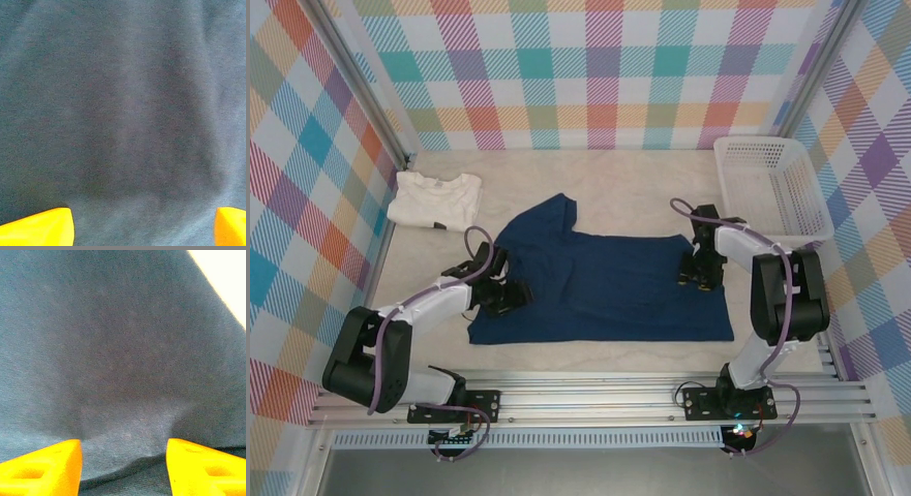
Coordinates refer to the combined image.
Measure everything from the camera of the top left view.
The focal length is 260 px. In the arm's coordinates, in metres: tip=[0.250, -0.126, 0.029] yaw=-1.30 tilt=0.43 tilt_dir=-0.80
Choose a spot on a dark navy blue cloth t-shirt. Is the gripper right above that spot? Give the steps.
Dark navy blue cloth t-shirt: at (145, 95)
Spot straight below the gripper: (131, 204)
Gap right in the picture ≈ 0.006 m
Gap up in the picture ≈ 0.043 m
Picture right, in the arm's axes = (cos(yaw), sin(yaw)) = (cos(-1.30), sin(-1.30)) = (0.267, -0.964)
Picture up, in the arm's axes = (-sin(yaw), cos(yaw)) = (0.964, 0.267)
Move = gap right * picture right + gap up * picture up = 0.006 * (0.267, -0.964) + 0.043 * (0.964, 0.267) = (0.043, 0.006) m
Goal = tip + move = (0.250, -0.126) + (0.043, 0.006) = (0.293, -0.120) m
Distance to move = sqrt(0.043^2 + 0.006^2) = 0.043 m
Lined up (within 0.02 m)? 0.043 >= 0.02, so no
